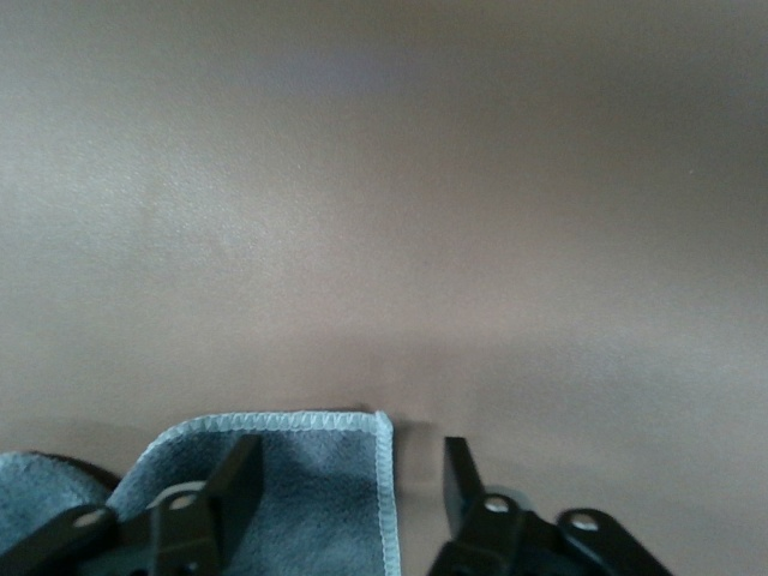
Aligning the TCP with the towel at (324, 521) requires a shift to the left.
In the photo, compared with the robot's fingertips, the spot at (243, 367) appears higher.
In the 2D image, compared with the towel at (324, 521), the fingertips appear higher.
